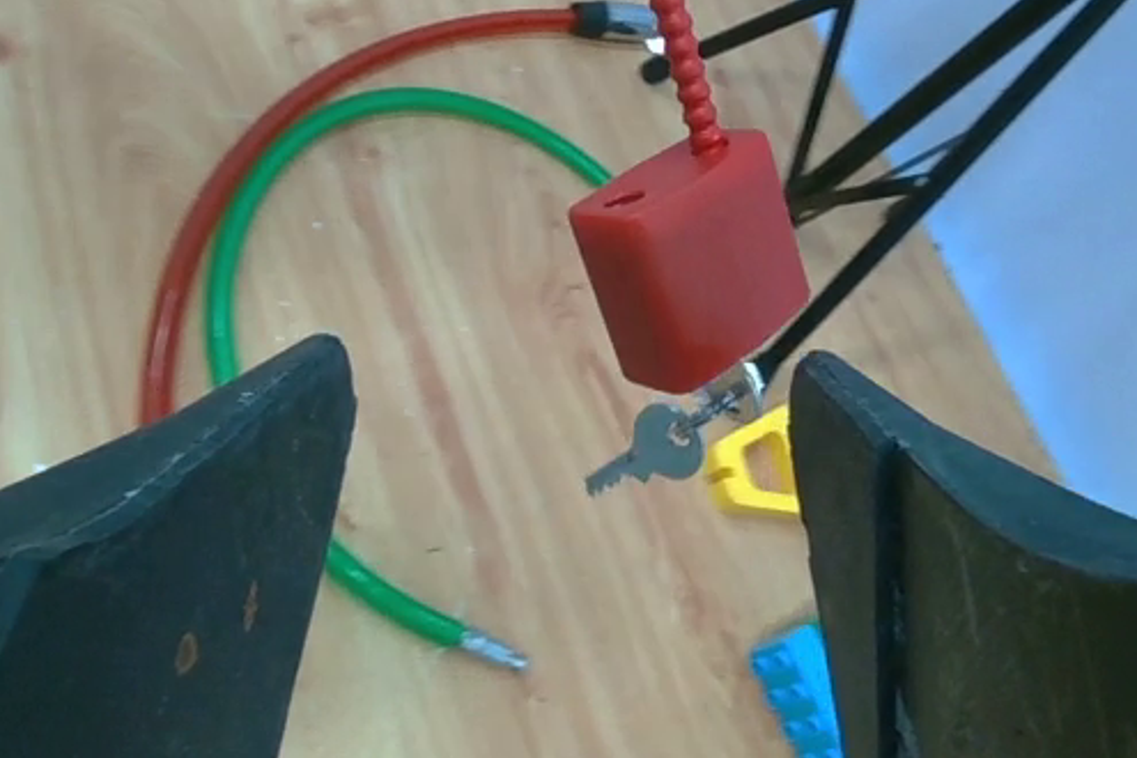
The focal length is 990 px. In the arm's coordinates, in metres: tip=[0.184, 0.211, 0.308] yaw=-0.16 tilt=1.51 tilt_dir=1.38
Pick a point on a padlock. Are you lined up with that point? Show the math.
Padlock: pixel (690, 253)
Where the gripper would land, going straight down: (566, 366)
Offset right in the picture ≈ 0.006 m
Offset up in the picture ≈ 0.009 m
Picture right, in the arm's axes = (cos(yaw), sin(yaw)) = (cos(-0.16), sin(-0.16)) = (0.987, -0.159)
Picture up, in the arm's axes = (-sin(yaw), cos(yaw)) = (0.159, 0.987)
Move = offset right * picture right + offset up * picture up = 0.006 * (0.987, -0.159) + 0.009 * (0.159, 0.987) = (0.007, 0.008) m
Goal = tip + move = (0.184, 0.211) + (0.007, 0.008) = (0.191, 0.219) m
Distance to move = sqrt(0.007^2 + 0.008^2) = 0.011 m
Lined up (within 0.02 m)? 0.011 < 0.02, so yes
